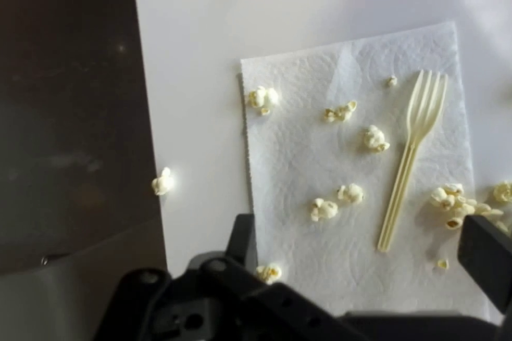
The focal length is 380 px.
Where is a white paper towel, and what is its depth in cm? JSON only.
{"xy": [310, 158], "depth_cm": 32.8}
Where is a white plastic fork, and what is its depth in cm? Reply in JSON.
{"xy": [424, 110], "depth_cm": 30.7}
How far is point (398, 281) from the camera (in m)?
0.31
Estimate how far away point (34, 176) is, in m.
1.29
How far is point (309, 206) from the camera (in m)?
0.33
